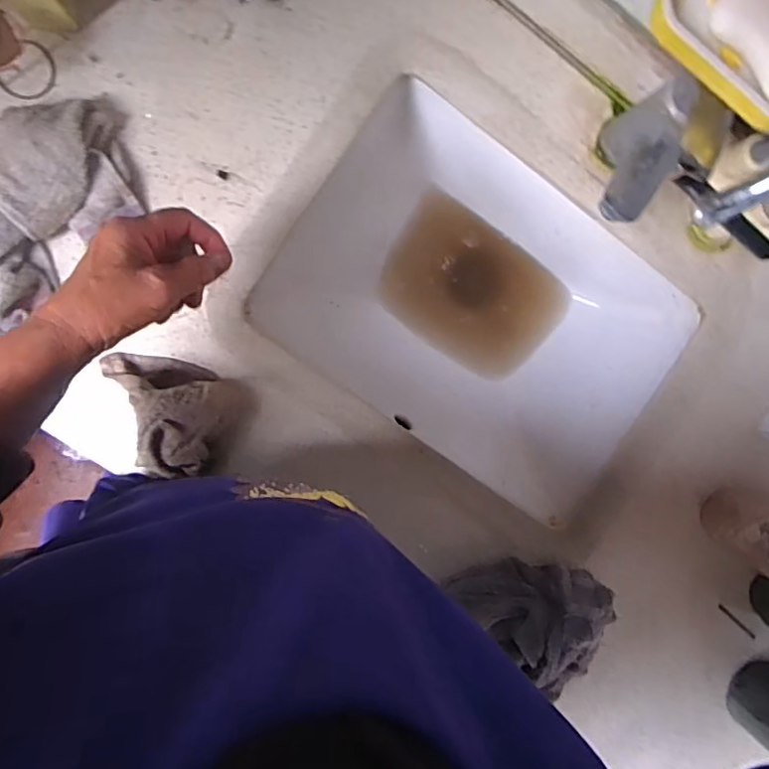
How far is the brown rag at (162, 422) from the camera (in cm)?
51.0
